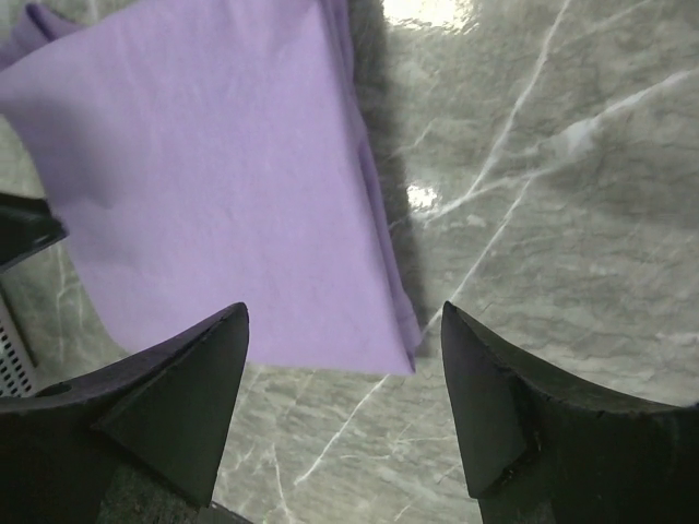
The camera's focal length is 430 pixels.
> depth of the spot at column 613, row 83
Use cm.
about 16.1cm
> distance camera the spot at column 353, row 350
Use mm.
about 242mm
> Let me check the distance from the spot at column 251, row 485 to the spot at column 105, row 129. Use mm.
about 340mm
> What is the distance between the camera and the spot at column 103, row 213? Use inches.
about 10.9in
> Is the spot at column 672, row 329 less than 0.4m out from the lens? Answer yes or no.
yes
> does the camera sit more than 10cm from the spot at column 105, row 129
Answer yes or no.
yes
